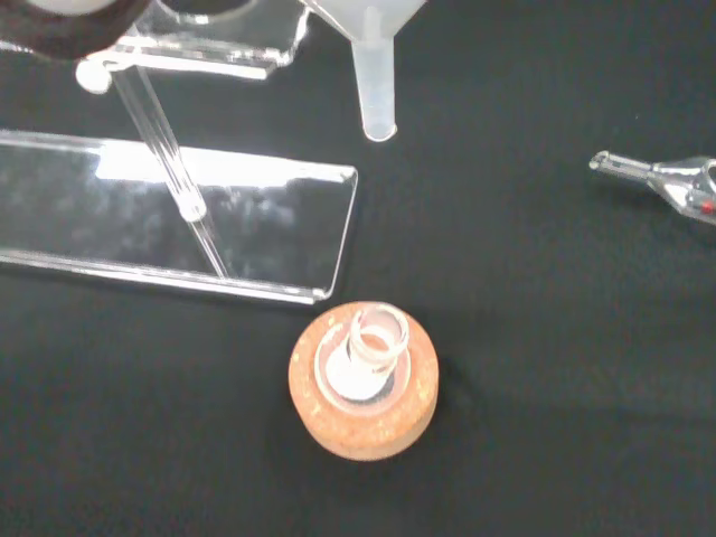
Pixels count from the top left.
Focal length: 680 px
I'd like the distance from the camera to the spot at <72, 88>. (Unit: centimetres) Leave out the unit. 50.7
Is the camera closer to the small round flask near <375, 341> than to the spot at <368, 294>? yes
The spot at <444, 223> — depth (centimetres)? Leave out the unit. 43.0
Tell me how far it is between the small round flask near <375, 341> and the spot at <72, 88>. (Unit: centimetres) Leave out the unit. 33.4
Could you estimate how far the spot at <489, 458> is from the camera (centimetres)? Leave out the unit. 35.8
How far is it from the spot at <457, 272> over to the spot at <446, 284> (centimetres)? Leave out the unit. 1.0
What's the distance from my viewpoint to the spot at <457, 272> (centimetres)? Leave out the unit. 41.2
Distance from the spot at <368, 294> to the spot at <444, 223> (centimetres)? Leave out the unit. 6.9
